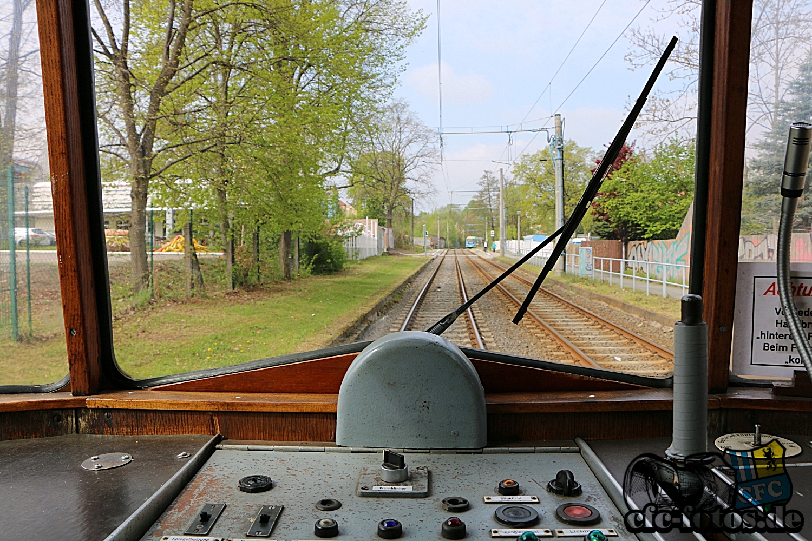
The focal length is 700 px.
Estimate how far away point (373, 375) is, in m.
1.071
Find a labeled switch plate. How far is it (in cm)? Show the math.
Pixel: (394, 488)
Edges: (357, 487), (428, 483)
Apparent span = √((428 - 357)² + (487 - 483)²) = 71 px
True span ≈ 10.1 cm
Depth = focal length · true span / apparent span = 700 · 10.1 / 71 = 99.6 cm
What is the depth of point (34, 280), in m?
1.299
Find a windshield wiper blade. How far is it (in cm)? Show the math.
Pixel: (596, 182)
Edges: (516, 323), (674, 38)
Apparent span = √((674 - 516)² + (323 - 38)²) = 326 px
True span ≈ 54.7 cm
Depth = focal length · true span / apparent span = 700 · 54.7 / 326 = 117.5 cm
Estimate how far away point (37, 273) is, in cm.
129.2
